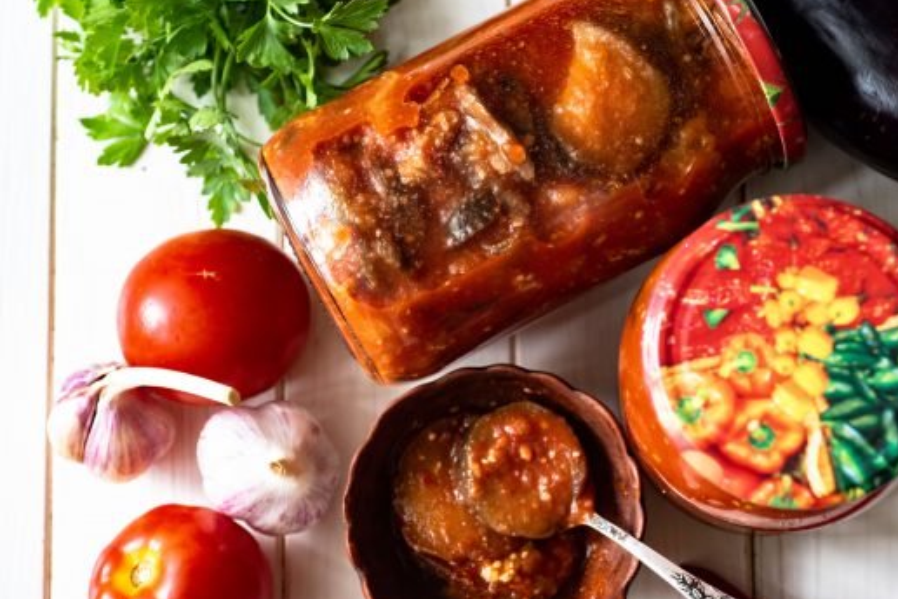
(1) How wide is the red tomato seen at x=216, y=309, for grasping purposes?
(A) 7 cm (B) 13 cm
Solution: A
